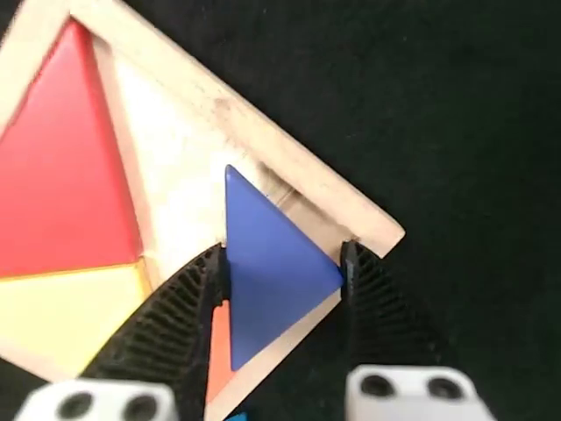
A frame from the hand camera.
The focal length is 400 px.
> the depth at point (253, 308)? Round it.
13 cm
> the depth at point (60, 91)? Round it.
11 cm
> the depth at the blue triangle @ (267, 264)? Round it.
12 cm
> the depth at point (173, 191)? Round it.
12 cm
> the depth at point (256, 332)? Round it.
13 cm
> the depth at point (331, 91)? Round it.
12 cm
